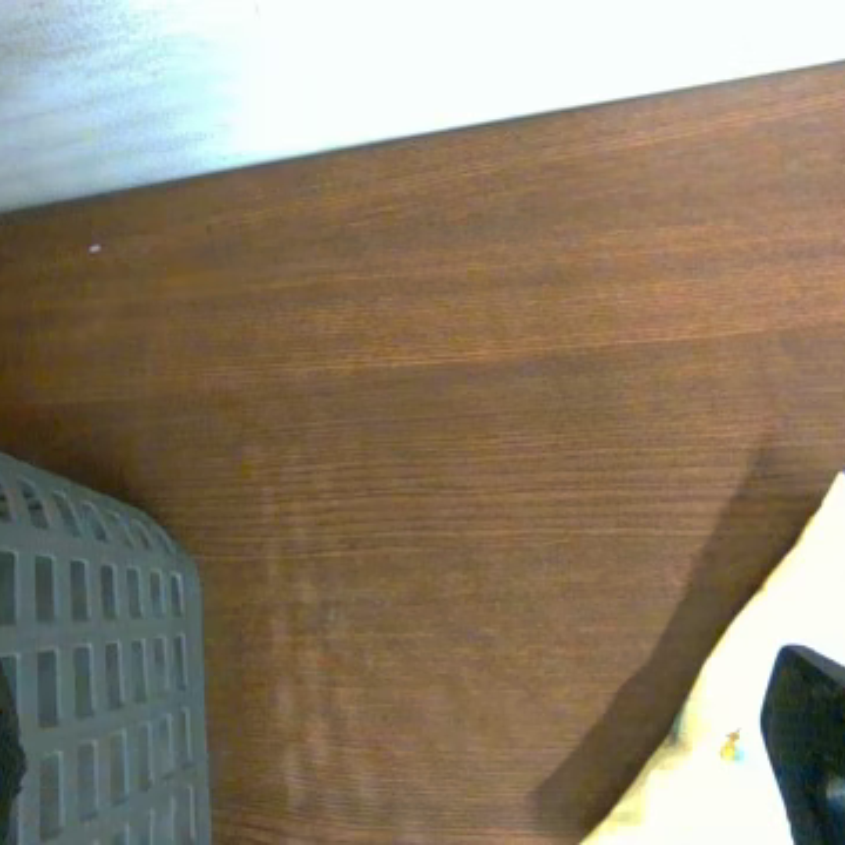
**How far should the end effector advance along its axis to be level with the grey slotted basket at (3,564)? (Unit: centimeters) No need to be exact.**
17 cm.

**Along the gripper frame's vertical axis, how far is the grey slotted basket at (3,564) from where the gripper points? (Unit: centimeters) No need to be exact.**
Down by 10 cm.

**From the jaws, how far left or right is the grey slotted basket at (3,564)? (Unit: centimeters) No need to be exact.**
Left by 15 cm.

